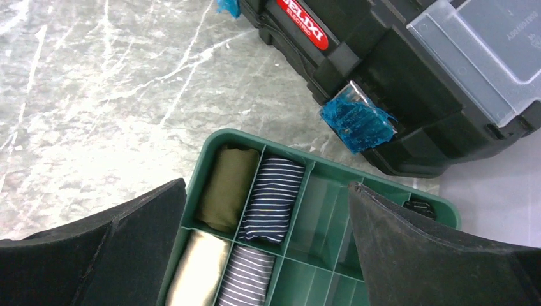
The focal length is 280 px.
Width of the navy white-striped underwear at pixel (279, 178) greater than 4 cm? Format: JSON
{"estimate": true}
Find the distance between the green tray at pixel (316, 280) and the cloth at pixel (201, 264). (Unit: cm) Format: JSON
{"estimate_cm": 15.7}
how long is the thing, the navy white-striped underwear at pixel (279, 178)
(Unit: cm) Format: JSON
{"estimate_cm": 9.7}
